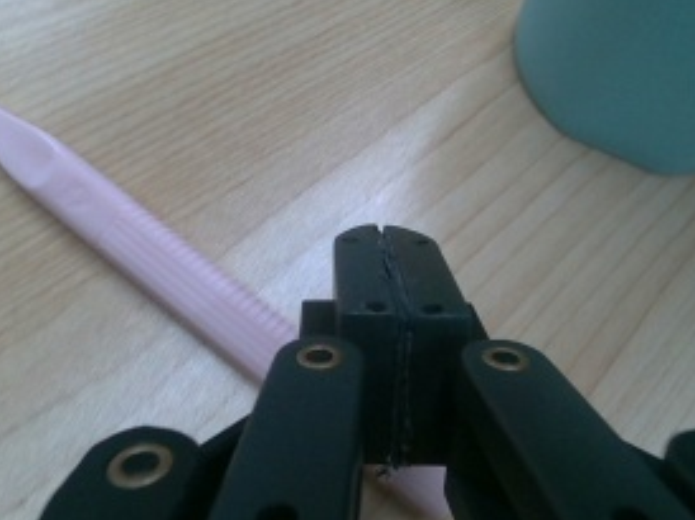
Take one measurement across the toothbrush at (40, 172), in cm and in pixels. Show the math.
True size ≈ 1.2 cm
Opposite edges: (26, 189), (62, 146)
Size in the image = √((62 - 26)² + (189 - 146)²) = 56 px
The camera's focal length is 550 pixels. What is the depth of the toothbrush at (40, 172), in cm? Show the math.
Depth = focal length · true size / size in the image = 550 · 1.2 / 56 = 11.8 cm
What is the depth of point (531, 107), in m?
0.146
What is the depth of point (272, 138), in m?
0.131
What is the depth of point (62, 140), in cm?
12.3
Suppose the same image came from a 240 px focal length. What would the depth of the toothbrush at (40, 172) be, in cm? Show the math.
Depth = focal length · true size / size in the image = 240 · 1.2 / 56 = 5.1 cm
